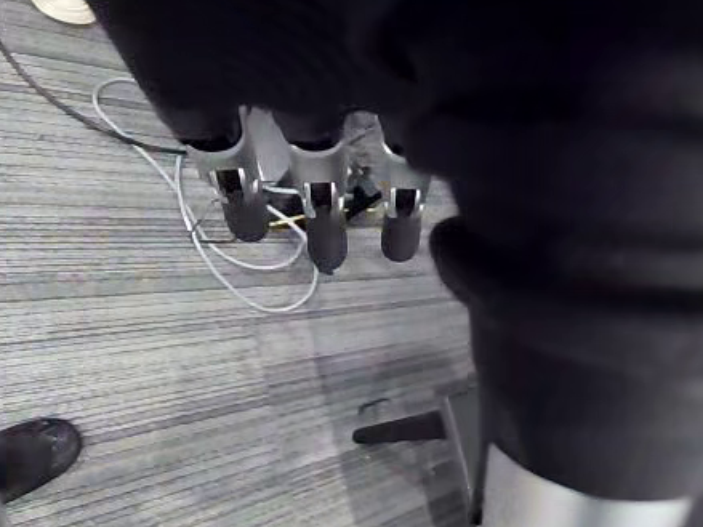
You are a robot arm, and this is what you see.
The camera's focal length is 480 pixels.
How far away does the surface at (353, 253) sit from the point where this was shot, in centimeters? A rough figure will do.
82 cm or so.
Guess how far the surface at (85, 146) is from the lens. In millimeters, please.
The camera is 632 mm from the surface at (85, 146).
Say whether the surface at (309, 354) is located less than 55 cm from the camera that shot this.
No
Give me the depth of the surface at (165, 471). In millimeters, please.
About 544 mm from the camera.
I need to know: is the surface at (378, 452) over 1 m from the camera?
No
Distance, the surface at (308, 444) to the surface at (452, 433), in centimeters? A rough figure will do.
I'd say 24 cm.
